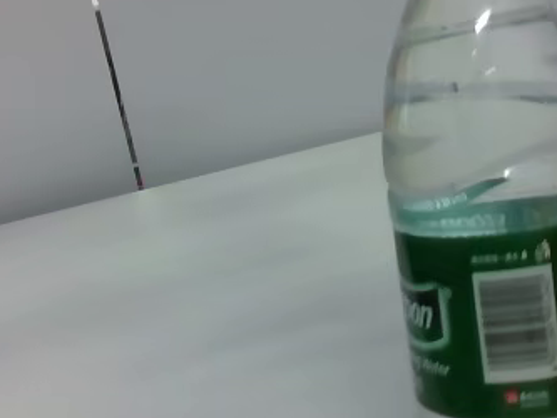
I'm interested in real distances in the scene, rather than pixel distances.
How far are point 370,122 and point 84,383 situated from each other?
0.450 metres

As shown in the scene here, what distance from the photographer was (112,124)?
0.845m

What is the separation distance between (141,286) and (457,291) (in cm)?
37.1

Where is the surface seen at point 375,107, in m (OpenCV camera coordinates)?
(0.086, -0.090, 0.889)

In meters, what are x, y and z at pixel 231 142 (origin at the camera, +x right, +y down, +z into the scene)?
(-0.040, -0.057, 0.872)

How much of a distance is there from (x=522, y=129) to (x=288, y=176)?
54.1 centimetres

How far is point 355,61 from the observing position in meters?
0.871

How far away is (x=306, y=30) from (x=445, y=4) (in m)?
0.590

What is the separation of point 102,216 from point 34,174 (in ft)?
0.280

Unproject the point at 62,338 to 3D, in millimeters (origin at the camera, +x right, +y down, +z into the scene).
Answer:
(-119, 72, 573)

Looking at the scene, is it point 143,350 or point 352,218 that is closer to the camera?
point 143,350

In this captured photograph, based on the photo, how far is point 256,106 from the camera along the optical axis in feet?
2.844

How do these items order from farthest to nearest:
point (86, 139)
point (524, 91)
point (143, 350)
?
point (86, 139) → point (143, 350) → point (524, 91)

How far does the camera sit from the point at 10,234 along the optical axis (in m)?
0.786

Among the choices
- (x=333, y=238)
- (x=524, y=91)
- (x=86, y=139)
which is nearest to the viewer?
(x=524, y=91)

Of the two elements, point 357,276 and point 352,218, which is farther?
point 352,218

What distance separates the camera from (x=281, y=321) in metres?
0.538

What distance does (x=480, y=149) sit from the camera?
0.270m

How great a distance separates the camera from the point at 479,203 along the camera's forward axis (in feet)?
0.894

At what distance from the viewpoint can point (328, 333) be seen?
51.3cm

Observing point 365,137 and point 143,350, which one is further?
point 365,137

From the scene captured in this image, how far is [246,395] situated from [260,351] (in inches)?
1.77

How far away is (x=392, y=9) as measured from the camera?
86.4 cm
